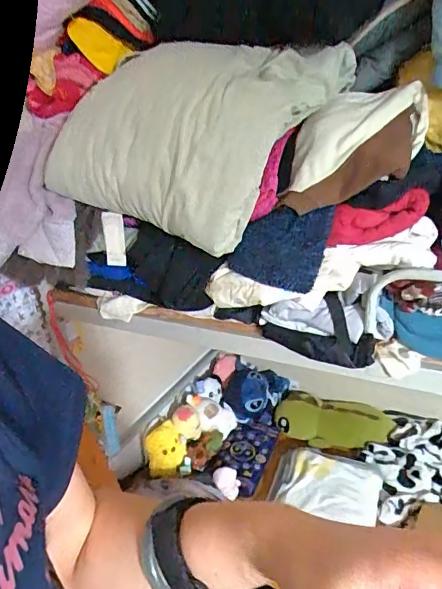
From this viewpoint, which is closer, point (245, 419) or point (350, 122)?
point (350, 122)

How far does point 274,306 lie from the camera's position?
953 mm

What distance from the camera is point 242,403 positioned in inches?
81.00

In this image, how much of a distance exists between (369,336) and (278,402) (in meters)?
1.220

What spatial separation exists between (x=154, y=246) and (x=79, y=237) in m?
0.224

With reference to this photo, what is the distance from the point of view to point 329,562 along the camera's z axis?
0.224m

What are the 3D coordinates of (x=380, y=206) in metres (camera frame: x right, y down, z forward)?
(0.295, -0.163, 0.856)

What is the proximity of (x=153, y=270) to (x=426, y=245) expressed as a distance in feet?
2.015

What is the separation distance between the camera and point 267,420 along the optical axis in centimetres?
201.4

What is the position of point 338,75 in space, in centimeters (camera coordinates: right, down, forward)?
(25.0, -46.7, 98.8)

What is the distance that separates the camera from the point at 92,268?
1208 millimetres

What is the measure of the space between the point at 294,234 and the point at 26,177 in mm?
637

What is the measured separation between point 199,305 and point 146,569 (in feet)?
2.538

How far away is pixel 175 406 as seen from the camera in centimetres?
192.6

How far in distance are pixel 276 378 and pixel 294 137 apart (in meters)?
1.347

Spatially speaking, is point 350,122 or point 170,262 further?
point 170,262

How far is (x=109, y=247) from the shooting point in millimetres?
1154

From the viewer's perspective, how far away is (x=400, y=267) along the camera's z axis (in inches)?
33.95

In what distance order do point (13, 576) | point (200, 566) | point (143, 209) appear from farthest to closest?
1. point (143, 209)
2. point (200, 566)
3. point (13, 576)

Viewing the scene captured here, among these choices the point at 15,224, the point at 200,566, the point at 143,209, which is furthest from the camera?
the point at 15,224

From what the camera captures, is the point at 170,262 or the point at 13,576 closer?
the point at 13,576

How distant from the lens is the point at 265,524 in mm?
273

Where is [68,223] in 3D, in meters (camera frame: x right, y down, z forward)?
(-0.363, -0.168, 1.103)
